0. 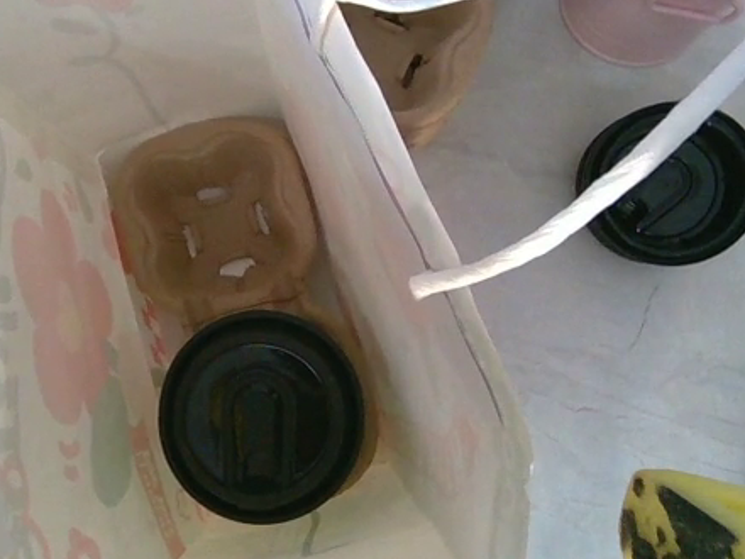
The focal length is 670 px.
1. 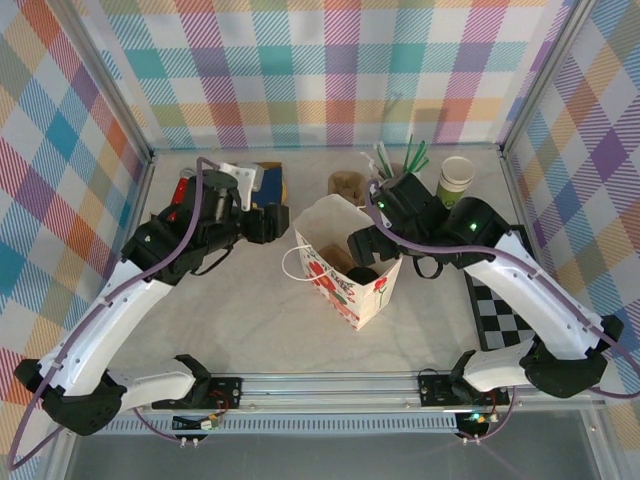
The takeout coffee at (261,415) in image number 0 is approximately 87 mm in width.
